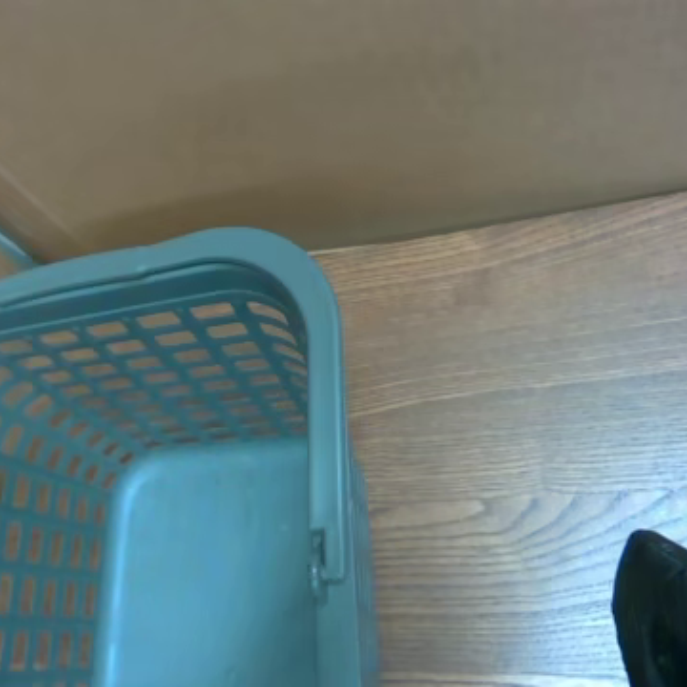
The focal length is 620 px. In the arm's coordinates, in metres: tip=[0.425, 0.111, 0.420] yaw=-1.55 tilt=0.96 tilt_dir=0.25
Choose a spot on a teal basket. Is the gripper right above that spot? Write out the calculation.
Teal basket: at (92, 409)
Where the gripper would land: (449, 636)
Gap right in the image ~ -0.250 m
Gap up in the image ~ 0.160 m
Image right, in the arm's axes = (cos(yaw), sin(yaw)) = (cos(-1.55), sin(-1.55)) = (0.021, -1.000)
Image up, in the arm's axes = (-sin(yaw), cos(yaw)) = (1.000, 0.021)
Move = gap right * image right + gap up * image up = -0.250 * (0.021, -1.000) + 0.160 * (1.000, 0.021) = (0.155, 0.253) m
Goal = tip + move = (0.425, 0.111) + (0.155, 0.253) = (0.580, 0.364) m
Length of the move = sqrt(0.155**2 + 0.253**2) = 0.297 m
Lined up (within 0.02 m)? 0.297 >= 0.02, so no
